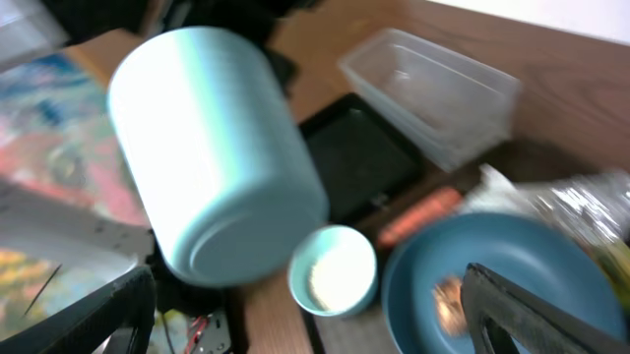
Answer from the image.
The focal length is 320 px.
Relative to the gripper, the carrot located at (417, 216) is on the right.
The depth at the carrot located at (417, 216) is 0.431 m.
